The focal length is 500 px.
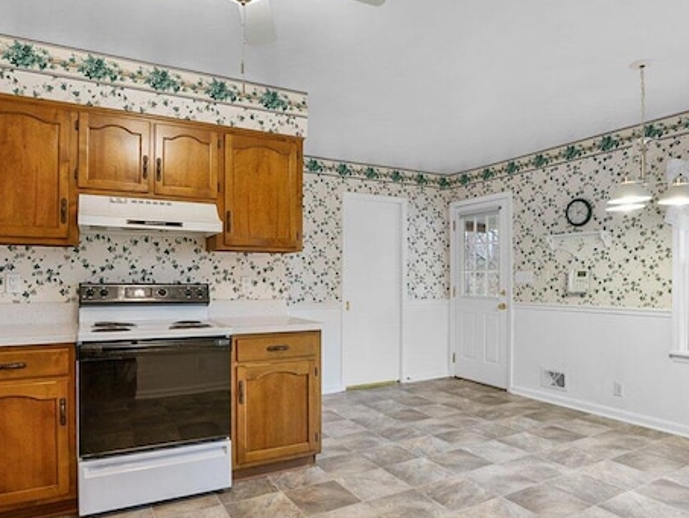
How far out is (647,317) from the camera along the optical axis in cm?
405

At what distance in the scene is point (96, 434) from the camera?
98.3 inches

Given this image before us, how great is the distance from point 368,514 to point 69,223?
2.27 meters

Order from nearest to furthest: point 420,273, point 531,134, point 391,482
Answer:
point 391,482 → point 531,134 → point 420,273

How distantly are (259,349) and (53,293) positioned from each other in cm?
128

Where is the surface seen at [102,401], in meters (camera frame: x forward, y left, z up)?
(2.50, 1.21, -0.71)

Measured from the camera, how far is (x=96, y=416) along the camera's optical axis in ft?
8.18

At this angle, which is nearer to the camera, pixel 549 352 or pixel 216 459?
pixel 216 459

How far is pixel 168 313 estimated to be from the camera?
3201 mm

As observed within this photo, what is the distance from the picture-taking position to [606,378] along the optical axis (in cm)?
434

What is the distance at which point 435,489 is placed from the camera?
2849 mm

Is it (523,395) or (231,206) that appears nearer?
(231,206)

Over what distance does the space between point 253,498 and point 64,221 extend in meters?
1.86

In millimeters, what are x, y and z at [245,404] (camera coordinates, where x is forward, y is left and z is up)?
(2928, 581, -854)

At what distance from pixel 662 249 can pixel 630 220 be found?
36cm

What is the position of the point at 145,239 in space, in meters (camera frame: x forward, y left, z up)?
(3.23, 1.29, 0.12)

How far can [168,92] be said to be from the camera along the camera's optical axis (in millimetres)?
3276

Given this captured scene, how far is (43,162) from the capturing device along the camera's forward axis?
278 centimetres

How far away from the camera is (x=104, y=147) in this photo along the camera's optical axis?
2924 millimetres

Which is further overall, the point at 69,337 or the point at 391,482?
the point at 391,482

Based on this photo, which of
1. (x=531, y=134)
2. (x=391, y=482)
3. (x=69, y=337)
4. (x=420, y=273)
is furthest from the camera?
(x=420, y=273)

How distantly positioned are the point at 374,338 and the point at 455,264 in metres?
1.37

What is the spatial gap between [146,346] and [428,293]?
3.92 meters
